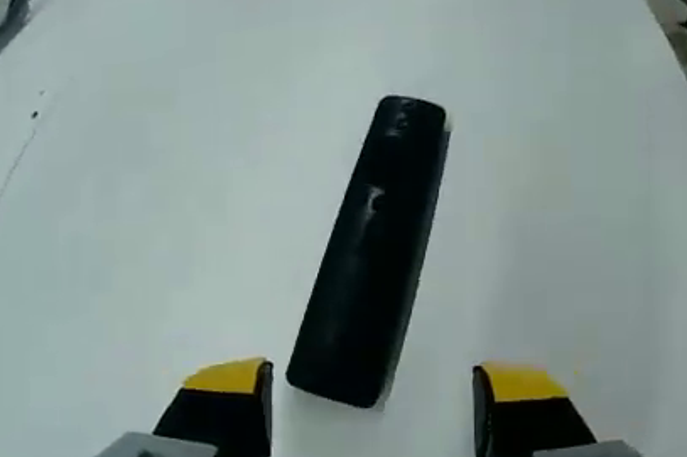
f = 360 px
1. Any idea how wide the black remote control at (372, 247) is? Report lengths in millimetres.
42 millimetres
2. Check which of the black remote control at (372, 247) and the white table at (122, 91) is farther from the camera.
the white table
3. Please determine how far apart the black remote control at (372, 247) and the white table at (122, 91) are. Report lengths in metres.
0.24 metres
